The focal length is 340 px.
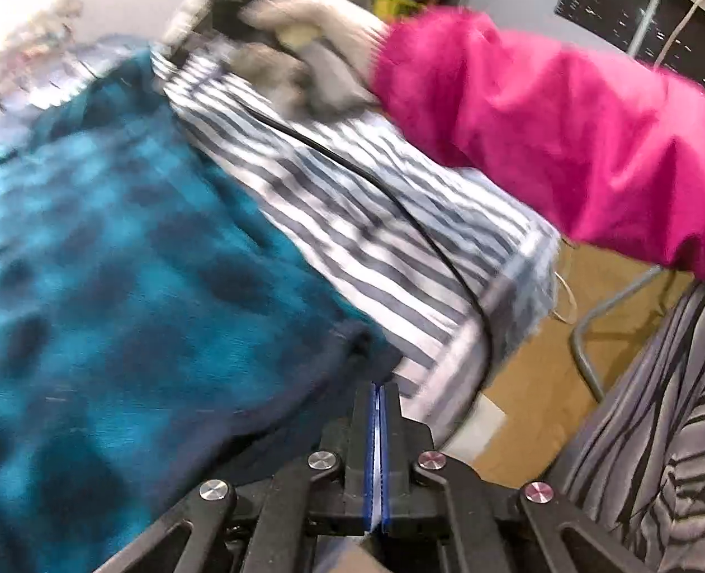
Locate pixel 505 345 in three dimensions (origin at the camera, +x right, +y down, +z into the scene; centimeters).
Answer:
(11.3, 4.3, 23.4)

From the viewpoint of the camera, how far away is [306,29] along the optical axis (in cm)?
19.4

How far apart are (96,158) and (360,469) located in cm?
31.8

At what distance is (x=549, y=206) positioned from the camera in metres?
0.19

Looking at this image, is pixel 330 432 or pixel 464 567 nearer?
pixel 464 567

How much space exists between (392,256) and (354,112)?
0.11m

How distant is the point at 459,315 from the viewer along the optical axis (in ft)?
0.68

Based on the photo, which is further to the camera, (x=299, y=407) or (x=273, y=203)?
(x=273, y=203)

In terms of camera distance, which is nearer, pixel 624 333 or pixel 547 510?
pixel 547 510

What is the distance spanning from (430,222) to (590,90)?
163 mm

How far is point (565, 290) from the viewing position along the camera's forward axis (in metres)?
0.79

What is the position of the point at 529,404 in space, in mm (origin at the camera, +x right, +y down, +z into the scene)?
(323, 214, 543)

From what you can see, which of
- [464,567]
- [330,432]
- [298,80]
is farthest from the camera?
[298,80]

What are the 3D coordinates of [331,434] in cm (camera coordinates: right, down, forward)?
(-0.6, 4.2, 9.1)

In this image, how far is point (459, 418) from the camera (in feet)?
0.61

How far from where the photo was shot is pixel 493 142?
18.2 centimetres

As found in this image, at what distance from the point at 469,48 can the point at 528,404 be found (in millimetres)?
581

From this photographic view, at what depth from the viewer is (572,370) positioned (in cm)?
61.3

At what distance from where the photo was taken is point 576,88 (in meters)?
0.14

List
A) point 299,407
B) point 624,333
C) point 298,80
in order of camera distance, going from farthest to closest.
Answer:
1. point 624,333
2. point 298,80
3. point 299,407

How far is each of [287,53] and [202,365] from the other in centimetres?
21.3

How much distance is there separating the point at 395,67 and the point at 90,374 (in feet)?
0.81

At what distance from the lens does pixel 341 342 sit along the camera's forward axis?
160 mm
